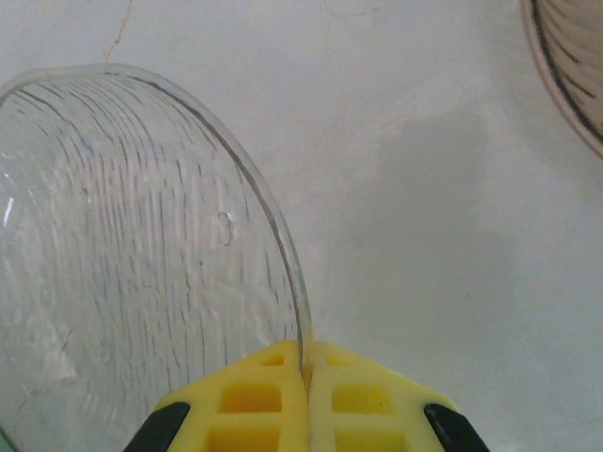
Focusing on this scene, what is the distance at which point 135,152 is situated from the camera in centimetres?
12.8

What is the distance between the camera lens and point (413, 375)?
0.116 meters

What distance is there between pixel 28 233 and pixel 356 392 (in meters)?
0.143

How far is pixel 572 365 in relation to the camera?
10.2 centimetres

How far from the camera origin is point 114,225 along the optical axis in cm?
13.8

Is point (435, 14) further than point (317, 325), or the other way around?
point (317, 325)

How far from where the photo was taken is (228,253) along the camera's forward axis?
0.123 m

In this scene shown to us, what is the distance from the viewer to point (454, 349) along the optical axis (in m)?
0.111

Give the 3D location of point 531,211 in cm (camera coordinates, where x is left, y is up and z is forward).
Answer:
(-6.1, 0.4, 9.9)

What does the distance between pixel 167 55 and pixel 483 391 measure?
14.4 centimetres

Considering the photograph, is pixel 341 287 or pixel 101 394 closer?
pixel 341 287

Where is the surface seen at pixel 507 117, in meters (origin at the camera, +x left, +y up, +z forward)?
(-0.053, 0.028, 0.097)

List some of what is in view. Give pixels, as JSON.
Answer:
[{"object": "clear ribbed plate", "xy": [121, 257]}]

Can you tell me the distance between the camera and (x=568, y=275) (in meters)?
0.098

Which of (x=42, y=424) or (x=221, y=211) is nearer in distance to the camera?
(x=221, y=211)

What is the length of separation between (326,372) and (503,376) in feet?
0.210

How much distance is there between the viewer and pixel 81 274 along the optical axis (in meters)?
0.148

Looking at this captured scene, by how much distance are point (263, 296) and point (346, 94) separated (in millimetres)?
66
